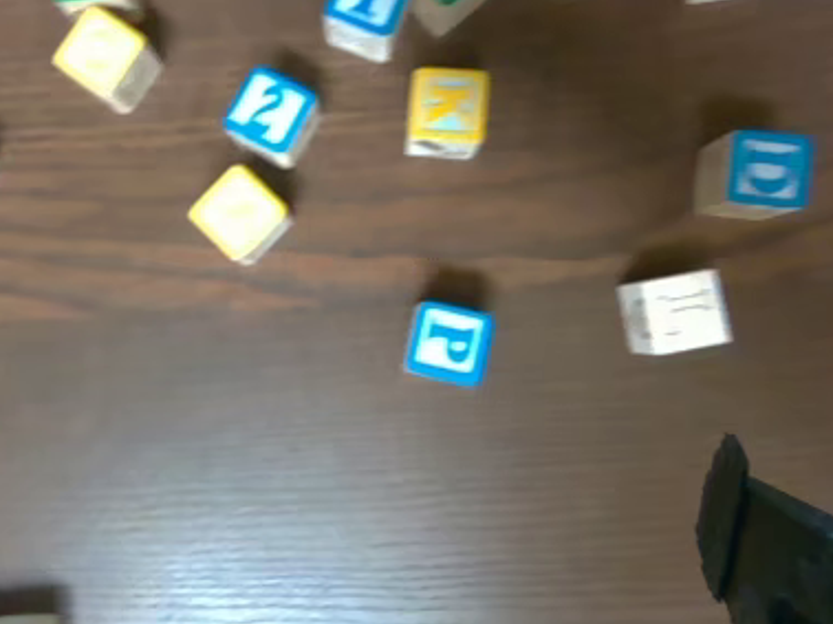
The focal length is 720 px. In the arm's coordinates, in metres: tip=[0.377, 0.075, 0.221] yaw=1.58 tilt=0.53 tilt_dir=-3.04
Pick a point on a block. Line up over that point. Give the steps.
Block: at (364, 14)
Going straight down, the gripper lands at: (354, 424)
Gap right in the image ≈ 0.005 m
Gap up in the image ≈ 0.174 m
Image right, in the arm's axes = (cos(yaw), sin(yaw)) = (cos(1.58), sin(1.58)) = (-0.009, 1.000)
Image up, in the arm's axes = (-sin(yaw), cos(yaw)) = (-1.000, -0.009)
Move = gap right · image right + gap up · image up = 0.005 · (-0.009, 1.000) + 0.174 · (-1.000, -0.009) = (-0.174, 0.003) m
Target = tip + move = (0.377, 0.075) + (-0.174, 0.003) = (0.203, 0.078) m
Distance to move = √((-0.174)² + 0.003²) = 0.174 m
Lined up before moving (within 0.02 m)? 0.174 ≥ 0.02, so no
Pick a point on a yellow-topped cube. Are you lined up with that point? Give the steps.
Yellow-topped cube: at (104, 58)
Going straight down, the gripper lands at: (354, 424)
Gap right in the image ≈ -0.108 m
Gap up in the image ≈ 0.157 m
Image right, in the arm's axes = (cos(yaw), sin(yaw)) = (cos(1.58), sin(1.58)) = (-0.009, 1.000)
Image up, in the arm's axes = (-sin(yaw), cos(yaw)) = (-1.000, -0.009)
Move = gap right · image right + gap up · image up = -0.108 · (-0.009, 1.000) + 0.157 · (-1.000, -0.009) = (-0.156, -0.109) m
Target = tip + move = (0.377, 0.075) + (-0.156, -0.109) = (0.221, -0.034) m
Distance to move = √((-0.156)² + (-0.109)²) = 0.190 m
Lined up (within 0.02 m)? 0.190 ≥ 0.02, so no
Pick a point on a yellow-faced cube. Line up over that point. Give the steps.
Yellow-faced cube: at (448, 117)
Going straight down, the gripper lands at: (354, 424)
Gap right in the image ≈ 0.039 m
Gap up in the image ≈ 0.130 m
Image right, in the arm's axes = (cos(yaw), sin(yaw)) = (cos(1.58), sin(1.58)) = (-0.009, 1.000)
Image up, in the arm's axes = (-sin(yaw), cos(yaw)) = (-1.000, -0.009)
Move = gap right · image right + gap up · image up = 0.039 · (-0.009, 1.000) + 0.130 · (-1.000, -0.009) = (-0.130, 0.038) m
Target = tip + move = (0.377, 0.075) + (-0.130, 0.038) = (0.247, 0.113) m
Distance to move = √((-0.130)² + 0.038²) = 0.135 m
Lined up before moving (within 0.02 m)? 0.135 ≥ 0.02, so no
